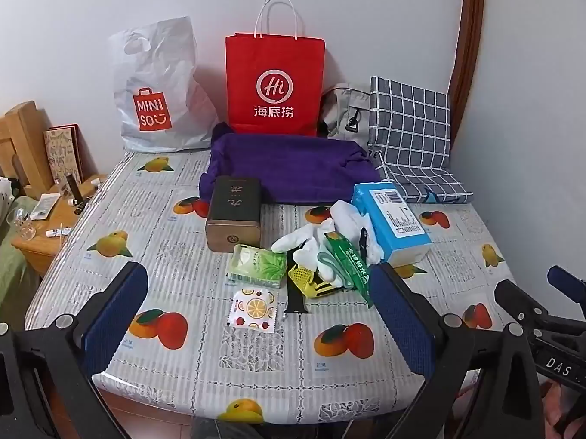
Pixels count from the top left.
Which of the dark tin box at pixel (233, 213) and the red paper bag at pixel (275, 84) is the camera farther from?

the red paper bag

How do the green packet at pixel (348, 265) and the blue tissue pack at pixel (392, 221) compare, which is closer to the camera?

the green packet

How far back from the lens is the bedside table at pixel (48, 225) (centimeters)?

62.6 cm

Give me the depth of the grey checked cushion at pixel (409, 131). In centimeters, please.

57.7 cm

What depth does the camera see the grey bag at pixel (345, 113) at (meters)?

0.638 m

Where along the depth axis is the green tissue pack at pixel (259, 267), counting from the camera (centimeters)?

35.7 cm

